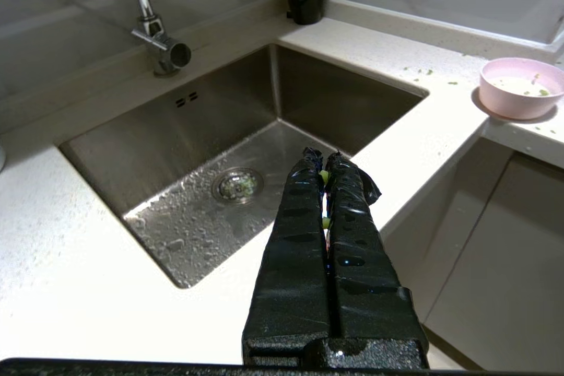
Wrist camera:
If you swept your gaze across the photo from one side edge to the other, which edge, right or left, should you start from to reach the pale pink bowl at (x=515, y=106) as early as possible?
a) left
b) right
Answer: b
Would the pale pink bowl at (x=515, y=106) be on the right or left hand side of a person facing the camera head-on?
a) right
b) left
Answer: b
